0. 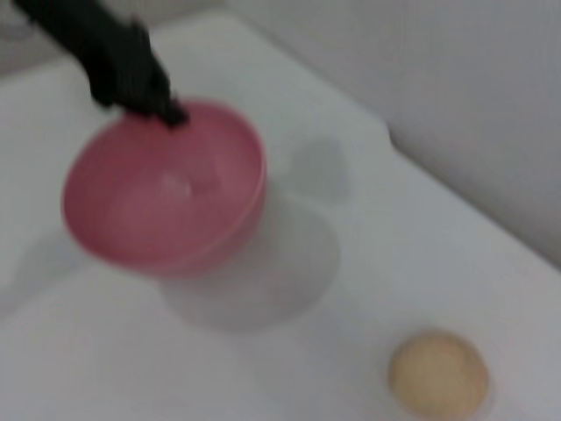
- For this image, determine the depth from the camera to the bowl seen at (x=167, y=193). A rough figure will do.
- 17 inches
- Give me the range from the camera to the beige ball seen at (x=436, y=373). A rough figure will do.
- 13 inches
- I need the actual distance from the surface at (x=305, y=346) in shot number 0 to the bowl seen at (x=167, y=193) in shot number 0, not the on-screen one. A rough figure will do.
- 7 inches
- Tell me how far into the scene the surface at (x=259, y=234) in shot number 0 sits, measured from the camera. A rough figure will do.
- 18 inches
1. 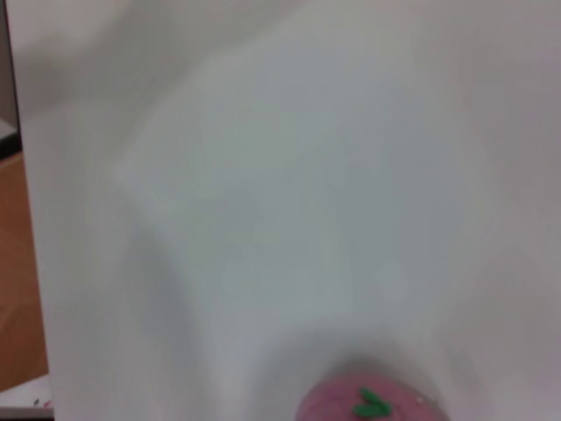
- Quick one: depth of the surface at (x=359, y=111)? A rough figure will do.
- 11 inches
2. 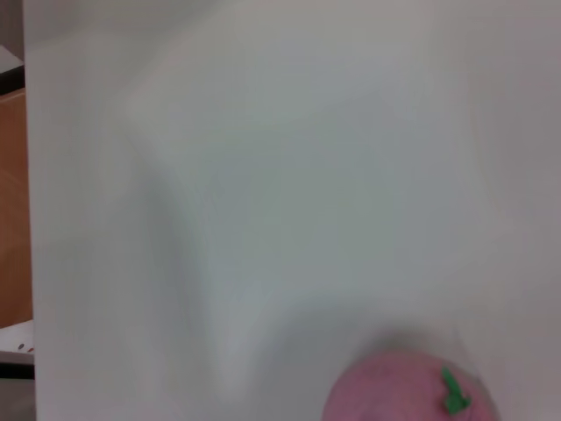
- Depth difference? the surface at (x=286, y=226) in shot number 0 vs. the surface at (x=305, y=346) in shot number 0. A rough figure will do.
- 3 inches
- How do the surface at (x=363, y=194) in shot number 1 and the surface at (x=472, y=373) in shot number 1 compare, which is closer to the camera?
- the surface at (x=472, y=373) in shot number 1
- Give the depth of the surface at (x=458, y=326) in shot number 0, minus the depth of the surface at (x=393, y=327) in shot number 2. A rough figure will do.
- 7 inches
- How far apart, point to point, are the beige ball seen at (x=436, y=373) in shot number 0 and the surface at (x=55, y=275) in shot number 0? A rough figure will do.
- 12 inches
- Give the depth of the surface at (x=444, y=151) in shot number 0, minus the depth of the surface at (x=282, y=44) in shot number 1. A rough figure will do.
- 8 inches
